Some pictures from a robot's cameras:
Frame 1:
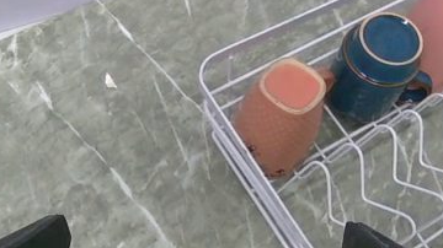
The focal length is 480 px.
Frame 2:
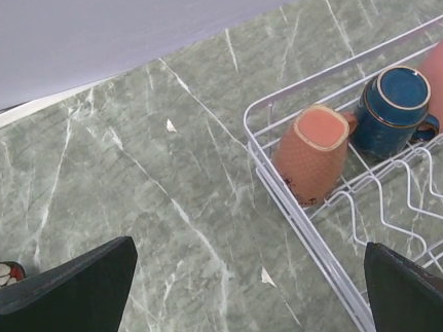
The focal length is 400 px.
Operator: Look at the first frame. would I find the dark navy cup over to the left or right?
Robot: right
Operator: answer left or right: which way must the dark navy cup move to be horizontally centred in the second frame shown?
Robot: left
